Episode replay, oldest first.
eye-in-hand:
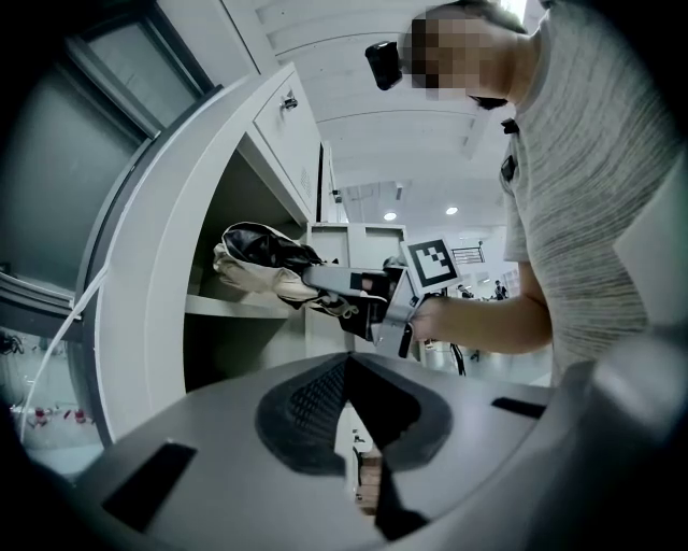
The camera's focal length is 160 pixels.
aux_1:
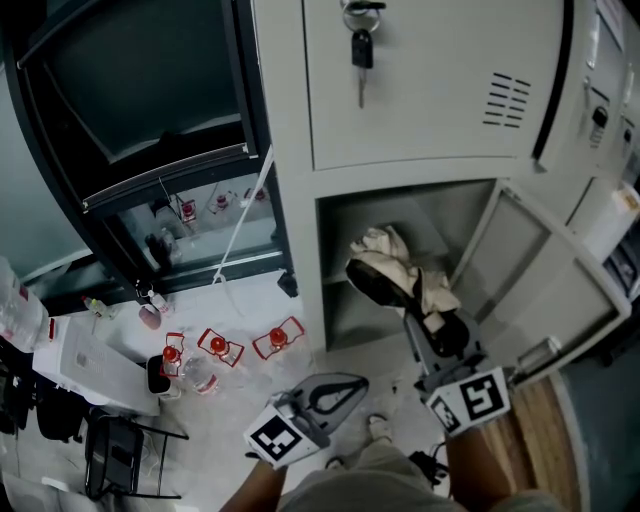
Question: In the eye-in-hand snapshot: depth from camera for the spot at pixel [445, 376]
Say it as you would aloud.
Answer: Seven centimetres.

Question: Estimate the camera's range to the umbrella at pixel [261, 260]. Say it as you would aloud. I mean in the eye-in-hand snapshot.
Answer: Nineteen centimetres.

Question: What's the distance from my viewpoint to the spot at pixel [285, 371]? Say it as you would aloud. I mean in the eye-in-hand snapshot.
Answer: Eight centimetres.

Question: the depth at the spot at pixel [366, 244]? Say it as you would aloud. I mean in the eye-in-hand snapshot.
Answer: Thirty-eight centimetres.

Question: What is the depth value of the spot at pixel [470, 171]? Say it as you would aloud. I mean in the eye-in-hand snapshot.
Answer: One hundred forty-six centimetres.

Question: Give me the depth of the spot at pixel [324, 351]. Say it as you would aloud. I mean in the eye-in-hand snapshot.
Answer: Thirty-one centimetres.

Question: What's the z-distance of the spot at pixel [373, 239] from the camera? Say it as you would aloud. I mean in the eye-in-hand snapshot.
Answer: Forty centimetres.

